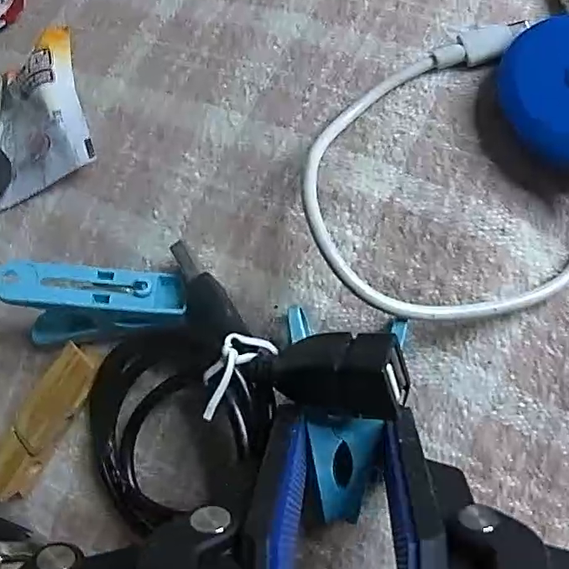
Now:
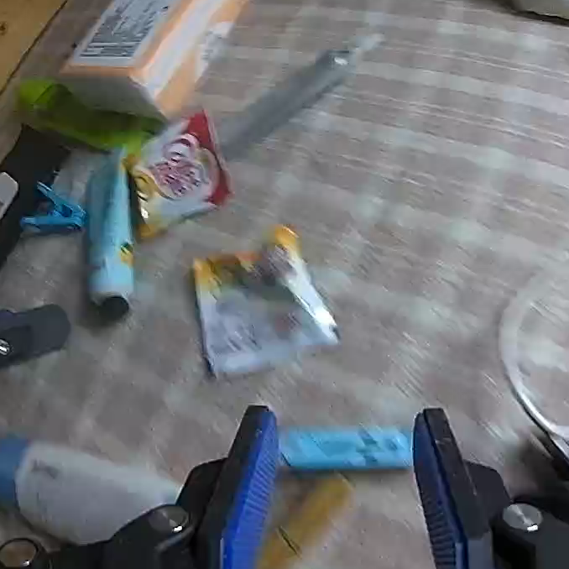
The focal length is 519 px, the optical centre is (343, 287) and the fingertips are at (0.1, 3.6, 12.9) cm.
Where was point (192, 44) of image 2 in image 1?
out of view
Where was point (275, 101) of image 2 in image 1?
out of view
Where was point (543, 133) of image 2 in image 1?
out of view
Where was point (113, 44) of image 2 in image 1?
out of view
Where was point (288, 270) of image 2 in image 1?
[46, 77]
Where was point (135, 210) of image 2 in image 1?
out of view
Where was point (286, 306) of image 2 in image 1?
[41, 122]
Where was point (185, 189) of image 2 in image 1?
out of view
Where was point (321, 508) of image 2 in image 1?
[58, 391]
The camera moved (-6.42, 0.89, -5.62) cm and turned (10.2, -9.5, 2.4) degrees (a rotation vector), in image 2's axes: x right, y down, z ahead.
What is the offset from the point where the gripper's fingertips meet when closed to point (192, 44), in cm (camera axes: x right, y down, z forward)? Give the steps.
Match in image 1: out of view, so can't triangulate
Depth ≈ 27.2 cm
Right of the camera ≈ -8.9 cm
Down from the camera ≈ -14.2 cm
From the fingertips = (right, down, depth) - fingertips = (-8.9, -14.2, 27.2) - (0.1, 3.6, 12.9) = (-9.0, -17.8, 14.3) cm
Between the fingers? no
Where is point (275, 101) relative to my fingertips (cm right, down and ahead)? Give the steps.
Match in image 1: out of view, so can't triangulate
Depth ≈ 27.5 cm
Right of the camera ≈ -3.8 cm
Down from the camera ≈ -10.4 cm
From the fingertips = (right, down, depth) - fingertips = (-3.8, -10.4, 27.5) - (0.1, 3.6, 12.9) = (-3.9, -14.0, 14.6) cm
Between the fingers? no
